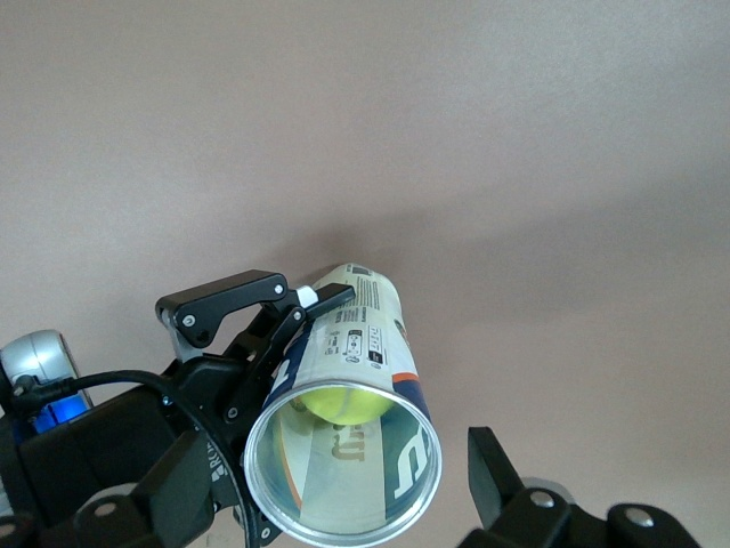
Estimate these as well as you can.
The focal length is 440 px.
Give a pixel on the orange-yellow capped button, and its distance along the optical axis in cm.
I can't answer that: there isn't an orange-yellow capped button in the photo.
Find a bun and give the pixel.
I don't see any bun in this image.
Is a yellow tennis ball in the frame? (Y/N)
Y.
